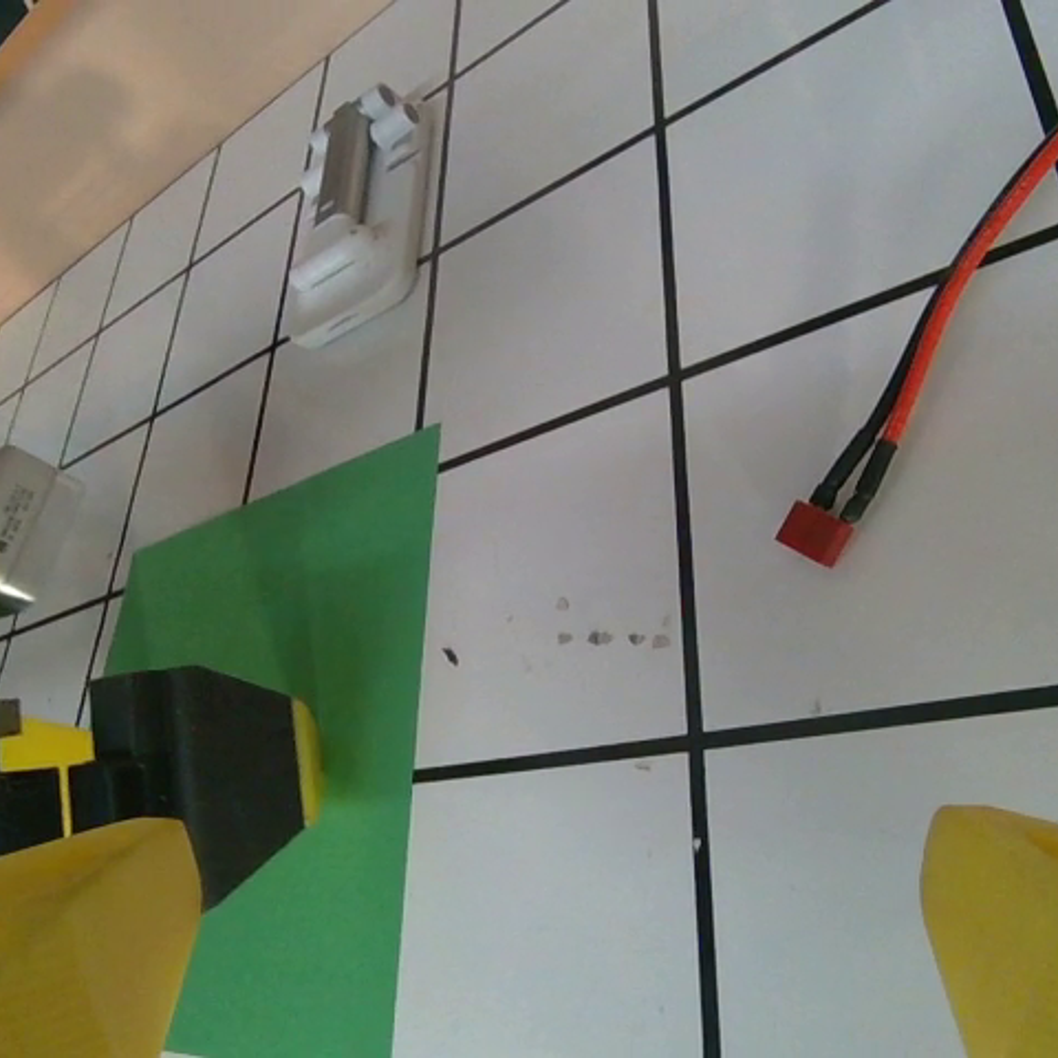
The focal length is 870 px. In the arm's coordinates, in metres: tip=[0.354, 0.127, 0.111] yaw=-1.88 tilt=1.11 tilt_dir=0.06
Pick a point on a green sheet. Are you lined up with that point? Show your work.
Green sheet: pixel (298, 594)
Where the gripper would land if lowered vertically: (873, 933)
Error right in the image ≈ -0.180 m
Error up in the image ≈ 0.124 m
Image right, in the arm's axes = (cos(yaw), sin(yaw)) = (cos(-1.88), sin(-1.88)) = (-0.304, -0.953)
Image up, in the arm's axes = (-sin(yaw), cos(yaw)) = (0.953, -0.304)
Move = error right * image right + error up * image up = -0.180 * (-0.304, -0.953) + 0.124 * (0.953, -0.304) = (0.173, 0.134) m
Target = tip + move = (0.354, 0.127) + (0.173, 0.134) = (0.527, 0.261) m
Length of the move = sqrt(0.173^2 + 0.134^2) = 0.219 m
Lined up (within 0.02 m)? 0.219 >= 0.02, so no
